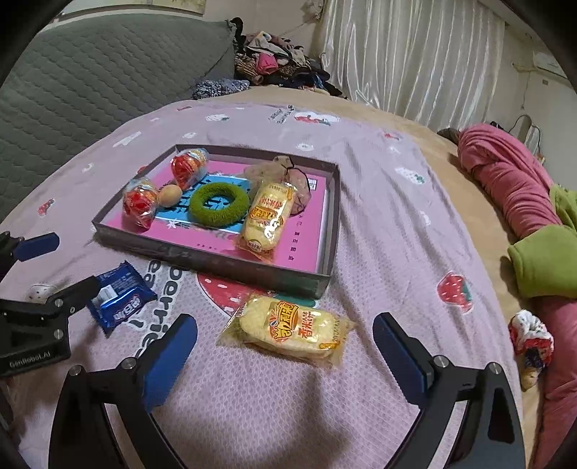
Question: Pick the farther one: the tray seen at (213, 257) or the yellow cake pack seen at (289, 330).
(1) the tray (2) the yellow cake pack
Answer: (1)

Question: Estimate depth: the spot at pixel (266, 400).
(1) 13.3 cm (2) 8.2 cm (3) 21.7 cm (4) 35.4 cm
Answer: (1)

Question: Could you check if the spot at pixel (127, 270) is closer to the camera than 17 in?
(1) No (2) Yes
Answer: (2)

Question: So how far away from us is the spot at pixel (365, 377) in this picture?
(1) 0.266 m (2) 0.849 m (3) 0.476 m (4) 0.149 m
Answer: (4)

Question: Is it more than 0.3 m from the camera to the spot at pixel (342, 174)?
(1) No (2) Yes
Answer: (2)

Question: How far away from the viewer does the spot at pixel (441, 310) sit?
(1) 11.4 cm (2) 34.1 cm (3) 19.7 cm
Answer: (3)

